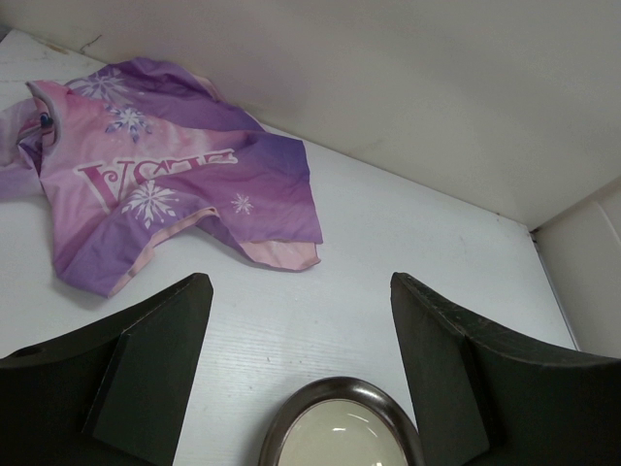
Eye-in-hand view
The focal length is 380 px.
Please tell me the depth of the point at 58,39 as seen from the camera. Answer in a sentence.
As far as I can tell, the point at 58,39 is 55.1 cm from the camera.
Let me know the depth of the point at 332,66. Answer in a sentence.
The distance between the lens and the point at 332,66 is 59.7 cm.
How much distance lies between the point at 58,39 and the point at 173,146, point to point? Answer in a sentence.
Measured in 3D, the distance from the point at 58,39 to the point at 173,146 is 23.6 cm.
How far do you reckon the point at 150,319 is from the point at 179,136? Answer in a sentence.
The segment joining the point at 150,319 and the point at 179,136 has a length of 51.8 cm.
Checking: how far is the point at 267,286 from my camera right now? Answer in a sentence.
The estimated depth of the point at 267,286 from the camera is 51.0 cm.
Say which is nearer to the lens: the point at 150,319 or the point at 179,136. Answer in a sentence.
Measured from the camera, the closer of the point at 150,319 and the point at 179,136 is the point at 150,319.
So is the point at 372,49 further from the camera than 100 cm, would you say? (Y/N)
N
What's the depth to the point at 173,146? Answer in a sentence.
The point at 173,146 sits 54.0 cm from the camera.
